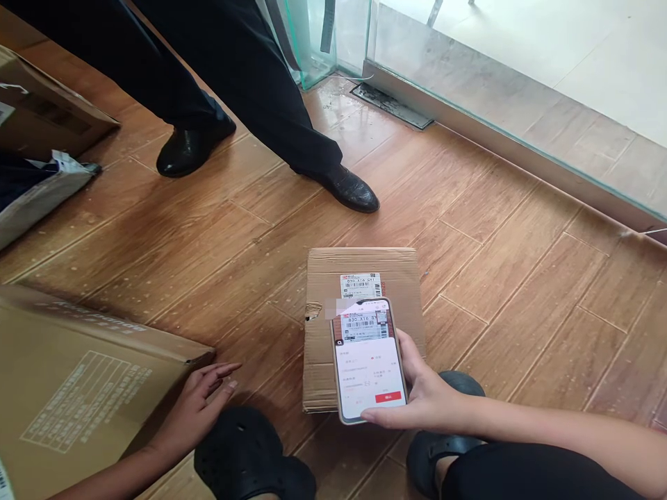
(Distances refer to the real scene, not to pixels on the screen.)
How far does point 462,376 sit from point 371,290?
12.31 inches

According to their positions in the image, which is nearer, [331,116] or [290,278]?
[290,278]

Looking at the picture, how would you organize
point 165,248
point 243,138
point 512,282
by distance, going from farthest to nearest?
point 243,138, point 165,248, point 512,282

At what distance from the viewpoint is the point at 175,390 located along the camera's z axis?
1.343 ft

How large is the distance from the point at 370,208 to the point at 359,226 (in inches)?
2.65

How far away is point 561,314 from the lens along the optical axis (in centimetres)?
47.6

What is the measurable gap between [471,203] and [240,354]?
0.740 metres

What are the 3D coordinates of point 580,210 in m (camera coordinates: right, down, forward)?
(0.719, -0.152, 0.534)

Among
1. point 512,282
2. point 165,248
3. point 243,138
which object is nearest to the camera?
point 512,282

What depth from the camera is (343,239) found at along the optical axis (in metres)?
0.546

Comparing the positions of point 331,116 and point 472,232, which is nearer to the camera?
point 472,232

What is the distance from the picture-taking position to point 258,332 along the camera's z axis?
0.509 m

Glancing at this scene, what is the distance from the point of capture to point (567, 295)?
0.485 meters

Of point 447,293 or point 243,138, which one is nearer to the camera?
point 447,293

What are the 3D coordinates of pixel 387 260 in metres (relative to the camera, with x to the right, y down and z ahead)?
(0.108, 0.028, 0.421)

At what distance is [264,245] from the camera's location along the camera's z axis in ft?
1.831

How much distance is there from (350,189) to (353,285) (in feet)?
0.998

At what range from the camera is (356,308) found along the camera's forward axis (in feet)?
0.854

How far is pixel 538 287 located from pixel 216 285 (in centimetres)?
79.5

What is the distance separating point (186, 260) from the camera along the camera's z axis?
565 millimetres

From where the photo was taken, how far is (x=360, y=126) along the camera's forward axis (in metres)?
0.625

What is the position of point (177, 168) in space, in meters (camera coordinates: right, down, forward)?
(-0.379, -0.265, 0.597)

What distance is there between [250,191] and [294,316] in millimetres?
428
